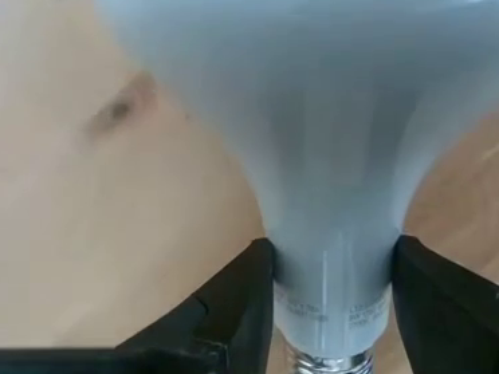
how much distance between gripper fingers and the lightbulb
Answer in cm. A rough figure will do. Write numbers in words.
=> six centimetres
